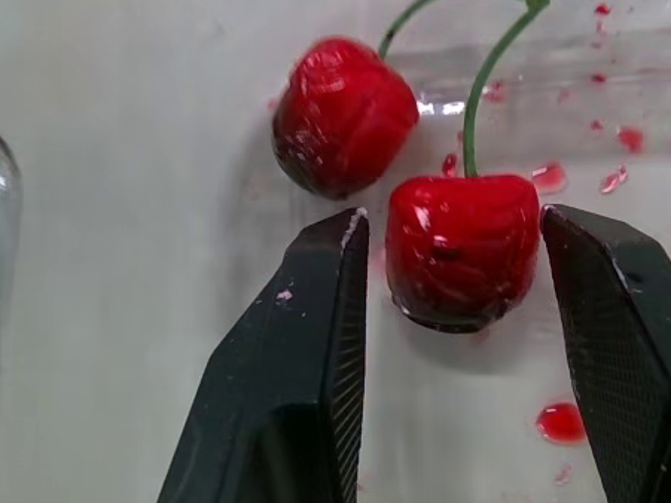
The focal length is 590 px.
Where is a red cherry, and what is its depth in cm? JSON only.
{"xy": [347, 110], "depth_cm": 10.9}
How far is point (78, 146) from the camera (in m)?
0.139
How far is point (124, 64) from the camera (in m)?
0.143
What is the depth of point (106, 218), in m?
0.134
